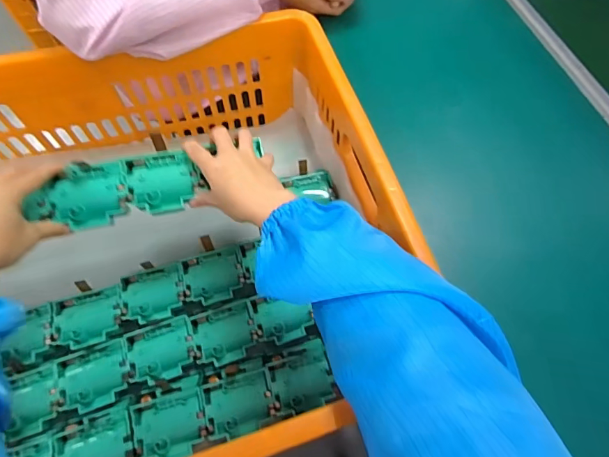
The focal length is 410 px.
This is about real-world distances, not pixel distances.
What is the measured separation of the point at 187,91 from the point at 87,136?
0.158 m

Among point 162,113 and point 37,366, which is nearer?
point 37,366

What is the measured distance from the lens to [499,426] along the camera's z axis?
0.717 feet

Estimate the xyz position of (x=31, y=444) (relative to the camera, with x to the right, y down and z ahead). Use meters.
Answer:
(-0.287, 0.226, 0.478)

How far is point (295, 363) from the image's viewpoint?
49.6cm

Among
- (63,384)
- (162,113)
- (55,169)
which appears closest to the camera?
(55,169)

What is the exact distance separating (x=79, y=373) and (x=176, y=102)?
0.358 meters

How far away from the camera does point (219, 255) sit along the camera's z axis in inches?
22.09

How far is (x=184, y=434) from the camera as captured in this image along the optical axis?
1.578 ft

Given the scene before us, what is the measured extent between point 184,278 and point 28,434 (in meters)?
0.221

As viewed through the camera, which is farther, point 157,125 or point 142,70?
point 157,125

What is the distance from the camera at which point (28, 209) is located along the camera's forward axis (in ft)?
1.381

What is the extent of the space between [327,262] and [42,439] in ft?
1.336

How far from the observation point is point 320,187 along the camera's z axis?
1.909 ft

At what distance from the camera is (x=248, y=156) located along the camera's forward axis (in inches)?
16.34

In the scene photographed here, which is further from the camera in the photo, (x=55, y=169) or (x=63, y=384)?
(x=63, y=384)

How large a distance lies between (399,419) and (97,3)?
46.7 centimetres

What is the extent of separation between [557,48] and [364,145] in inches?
14.61

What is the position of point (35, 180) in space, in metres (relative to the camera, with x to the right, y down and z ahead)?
(-0.252, -0.047, 0.402)

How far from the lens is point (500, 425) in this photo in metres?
0.219

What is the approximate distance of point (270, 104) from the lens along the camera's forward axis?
639mm

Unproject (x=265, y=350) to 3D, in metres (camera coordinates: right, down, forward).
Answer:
(-0.045, 0.146, 0.522)

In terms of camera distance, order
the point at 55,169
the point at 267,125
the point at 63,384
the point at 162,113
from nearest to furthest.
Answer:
the point at 55,169 → the point at 63,384 → the point at 162,113 → the point at 267,125
